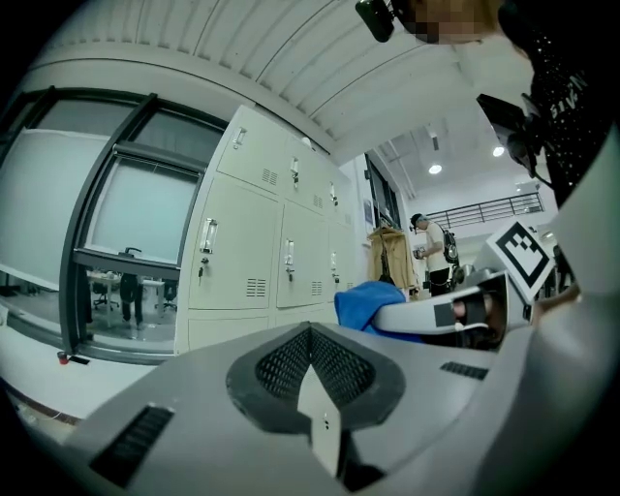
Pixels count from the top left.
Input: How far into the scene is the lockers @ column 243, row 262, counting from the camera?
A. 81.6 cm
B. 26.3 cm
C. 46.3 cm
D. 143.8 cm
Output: C
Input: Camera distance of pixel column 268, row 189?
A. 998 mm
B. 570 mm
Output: B
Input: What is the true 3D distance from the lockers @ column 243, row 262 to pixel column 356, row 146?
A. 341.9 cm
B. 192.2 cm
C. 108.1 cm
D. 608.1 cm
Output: B
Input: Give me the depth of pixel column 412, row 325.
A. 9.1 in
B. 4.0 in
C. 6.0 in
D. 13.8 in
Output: B
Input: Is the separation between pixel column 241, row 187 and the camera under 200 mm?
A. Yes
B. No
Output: B
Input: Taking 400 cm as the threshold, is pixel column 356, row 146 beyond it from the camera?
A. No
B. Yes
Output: A
